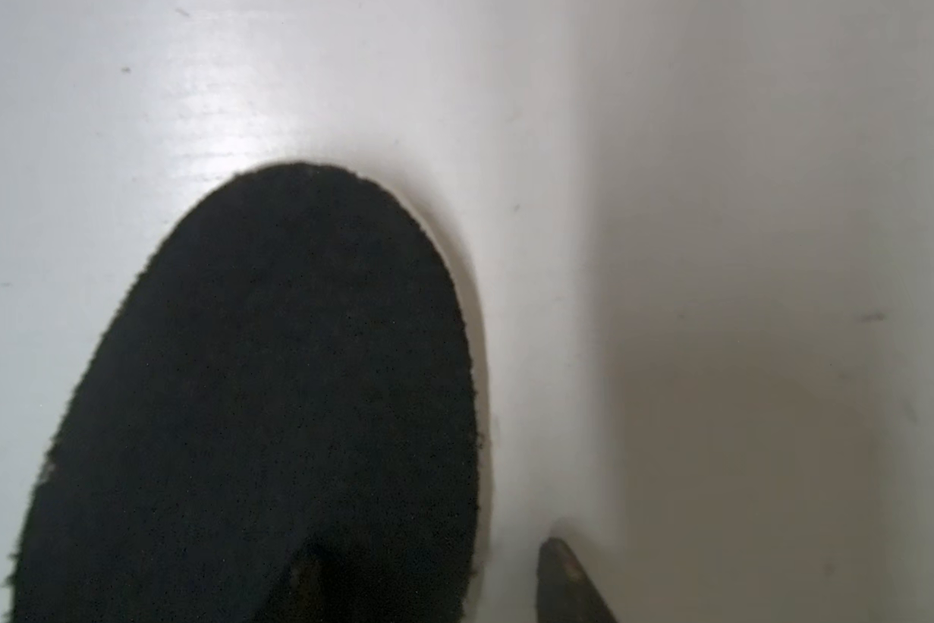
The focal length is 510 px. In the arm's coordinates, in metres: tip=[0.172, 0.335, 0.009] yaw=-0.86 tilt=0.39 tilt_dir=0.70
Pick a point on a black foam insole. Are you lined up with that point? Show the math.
Black foam insole: pixel (272, 421)
Where the gripper would land: (419, 583)
Gap right in the picture ≈ -0.026 m
Gap up in the picture ≈ 0.030 m
Picture right, in the arm's axes = (cos(yaw), sin(yaw)) = (cos(-0.86), sin(-0.86)) = (0.652, -0.758)
Picture up, in the arm's axes = (-sin(yaw), cos(yaw)) = (0.758, 0.652)
Move = gap right · picture right + gap up · picture up = -0.026 · (0.652, -0.758) + 0.030 · (0.758, 0.652) = (0.006, 0.039) m
Goal = tip + move = (0.172, 0.335) + (0.006, 0.039) = (0.178, 0.374) m
Length of the move = √(0.006² + 0.039²) = 0.039 m
Lined up (within 0.02 m)? 0.039 ≥ 0.02, so no
